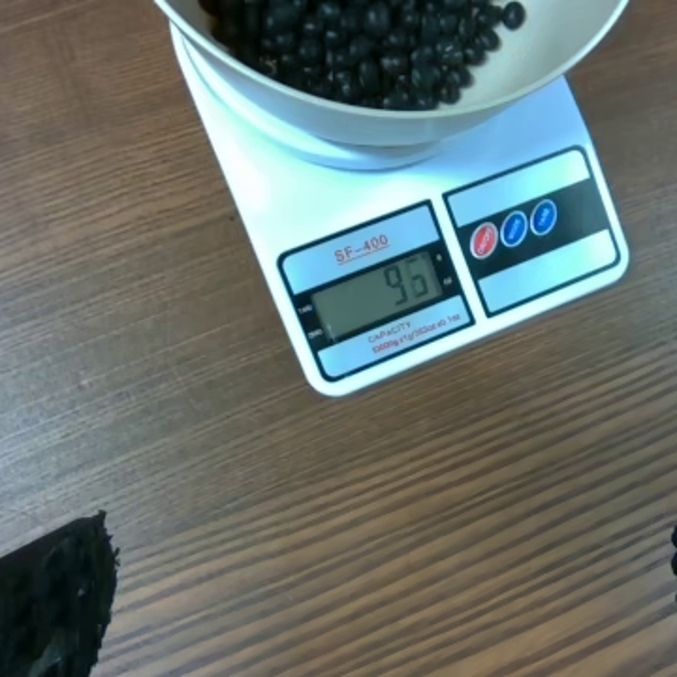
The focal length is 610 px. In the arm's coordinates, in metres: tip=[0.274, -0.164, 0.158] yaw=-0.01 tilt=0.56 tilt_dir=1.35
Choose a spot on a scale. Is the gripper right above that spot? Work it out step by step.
Scale: at (448, 273)
Where the gripper would land: (357, 454)
Gap right in the picture ~ 0.035 m
Gap up in the picture ~ 0.075 m
Picture right, in the arm's axes = (cos(yaw), sin(yaw)) = (cos(-0.01), sin(-0.01)) = (1.000, -0.010)
Picture up, in the arm's axes = (-sin(yaw), cos(yaw)) = (0.010, 1.000)
Move = gap right * picture right + gap up * picture up = 0.035 * (1.000, -0.010) + 0.075 * (0.010, 1.000) = (0.036, 0.075) m
Goal = tip + move = (0.274, -0.164) + (0.036, 0.075) = (0.310, -0.089) m
Distance to move = sqrt(0.036**2 + 0.075**2) = 0.083 m
Lined up (within 0.02 m)? 0.083 >= 0.02, so no
